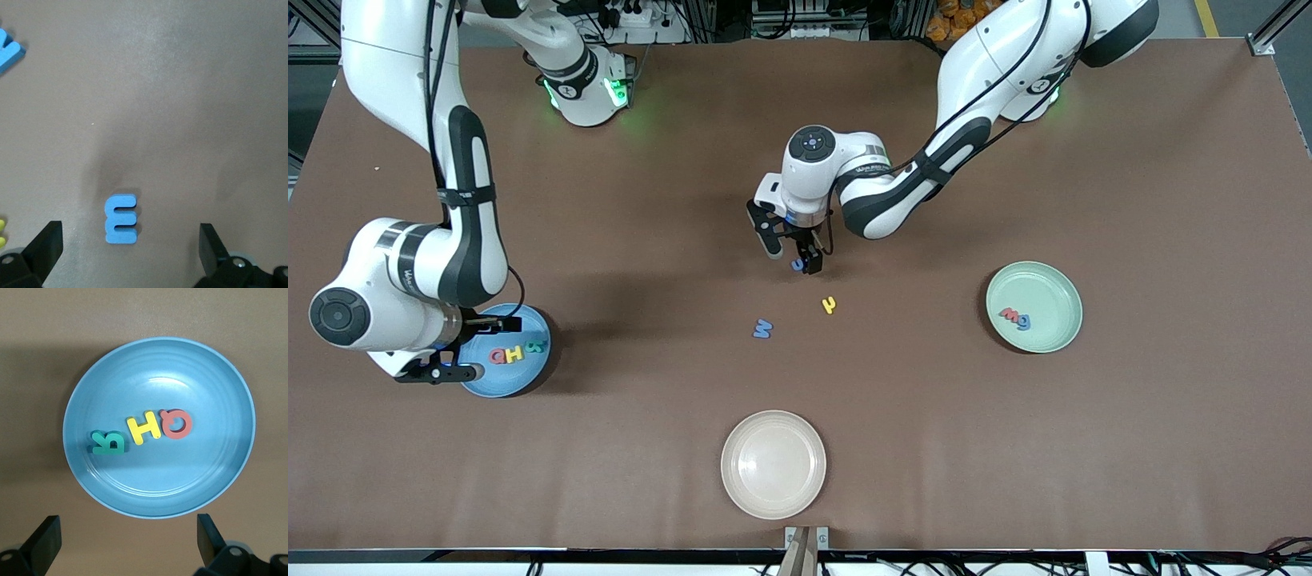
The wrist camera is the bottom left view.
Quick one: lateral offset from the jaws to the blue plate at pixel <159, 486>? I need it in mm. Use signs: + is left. -29
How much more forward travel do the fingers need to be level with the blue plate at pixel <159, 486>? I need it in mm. 112
